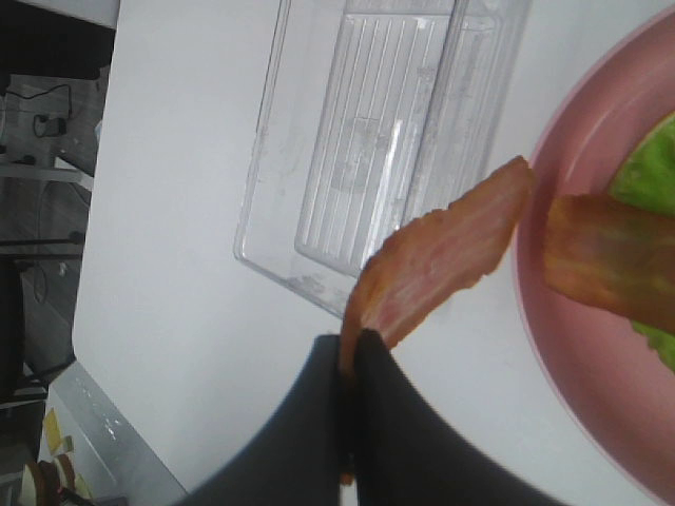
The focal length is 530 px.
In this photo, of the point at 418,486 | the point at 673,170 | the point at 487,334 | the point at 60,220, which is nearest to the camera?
the point at 418,486

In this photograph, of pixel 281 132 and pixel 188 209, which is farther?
pixel 188 209

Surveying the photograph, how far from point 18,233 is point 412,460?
343.3 cm

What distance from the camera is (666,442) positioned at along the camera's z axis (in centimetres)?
21.8

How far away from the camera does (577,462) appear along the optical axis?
9.96 inches

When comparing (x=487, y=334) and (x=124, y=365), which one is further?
(x=124, y=365)

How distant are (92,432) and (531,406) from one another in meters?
1.163

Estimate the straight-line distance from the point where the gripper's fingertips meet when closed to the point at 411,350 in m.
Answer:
0.206

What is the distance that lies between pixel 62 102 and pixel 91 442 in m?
1.989

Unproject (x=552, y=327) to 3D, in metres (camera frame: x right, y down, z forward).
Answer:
(0.097, 0.043, 0.241)

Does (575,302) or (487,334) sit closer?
(575,302)

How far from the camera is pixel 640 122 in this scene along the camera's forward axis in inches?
9.11

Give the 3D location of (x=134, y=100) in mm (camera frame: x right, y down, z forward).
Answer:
(-217, -142, 567)

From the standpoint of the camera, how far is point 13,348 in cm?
175.6

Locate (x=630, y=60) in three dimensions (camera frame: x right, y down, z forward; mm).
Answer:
(122, -72, 222)

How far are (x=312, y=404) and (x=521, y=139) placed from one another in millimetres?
229

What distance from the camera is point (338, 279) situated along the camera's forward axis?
35.6 cm

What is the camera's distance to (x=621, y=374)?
0.769ft

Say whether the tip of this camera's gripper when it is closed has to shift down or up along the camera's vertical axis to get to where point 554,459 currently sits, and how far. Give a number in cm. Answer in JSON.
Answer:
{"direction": "down", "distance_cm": 7.9}

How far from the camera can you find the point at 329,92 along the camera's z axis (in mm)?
369

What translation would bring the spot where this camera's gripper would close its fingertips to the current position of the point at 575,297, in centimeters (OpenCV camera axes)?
(10.0, -0.4, 10.5)

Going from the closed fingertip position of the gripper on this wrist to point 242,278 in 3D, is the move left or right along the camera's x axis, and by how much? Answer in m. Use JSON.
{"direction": "left", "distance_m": 0.079}

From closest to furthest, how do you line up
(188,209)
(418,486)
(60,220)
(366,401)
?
(418,486) < (366,401) < (188,209) < (60,220)

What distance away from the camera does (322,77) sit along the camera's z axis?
1.228ft

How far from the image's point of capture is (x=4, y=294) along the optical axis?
68.76 inches

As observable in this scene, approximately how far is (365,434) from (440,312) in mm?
224

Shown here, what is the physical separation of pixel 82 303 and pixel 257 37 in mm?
411
